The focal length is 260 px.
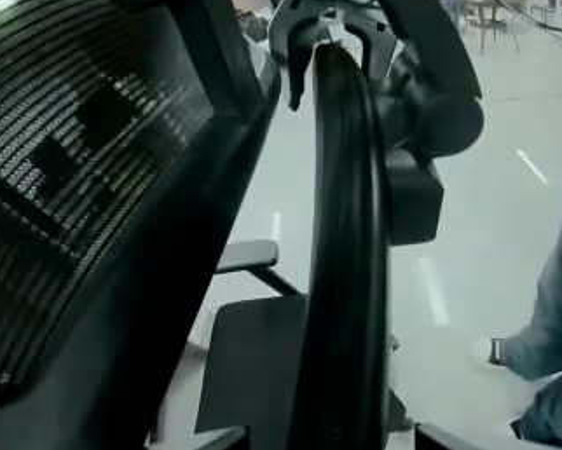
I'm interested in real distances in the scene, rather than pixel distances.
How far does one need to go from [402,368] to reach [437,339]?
0.202 m

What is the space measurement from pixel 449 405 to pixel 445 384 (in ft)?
0.281

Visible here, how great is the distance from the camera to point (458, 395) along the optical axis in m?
0.710

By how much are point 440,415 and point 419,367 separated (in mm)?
216

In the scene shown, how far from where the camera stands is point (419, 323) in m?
0.988

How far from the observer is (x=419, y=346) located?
3.008ft

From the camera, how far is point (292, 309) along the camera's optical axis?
0.752m

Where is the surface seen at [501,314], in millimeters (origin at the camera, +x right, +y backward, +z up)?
(944, -843, -338)

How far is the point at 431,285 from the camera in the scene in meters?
1.089

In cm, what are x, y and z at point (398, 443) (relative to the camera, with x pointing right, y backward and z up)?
(41.6, -67.5, -78.6)

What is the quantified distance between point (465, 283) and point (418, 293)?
234 mm

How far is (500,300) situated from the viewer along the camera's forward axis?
2.911ft

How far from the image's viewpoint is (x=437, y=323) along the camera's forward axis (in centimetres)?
95.1

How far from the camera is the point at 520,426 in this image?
1.618ft

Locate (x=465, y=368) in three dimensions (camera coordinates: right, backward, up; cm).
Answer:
(72.2, -76.7, -53.7)

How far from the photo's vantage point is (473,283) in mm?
999
